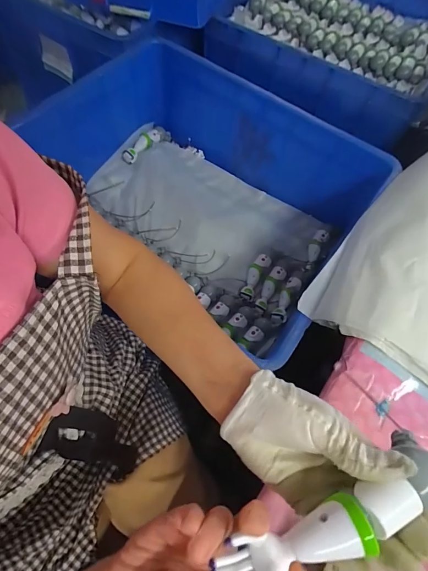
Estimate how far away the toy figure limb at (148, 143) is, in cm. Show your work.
Edge pixels: (122, 159), (169, 132)
Real span ≈ 13.6 cm
Span in pixels = √((169 − 122)² + (159 − 132)²) = 54 px
Focal length ≈ 340 px
Depth = focal length × real span / span in pixels = 340 × 13.6 / 54 = 85.6 cm
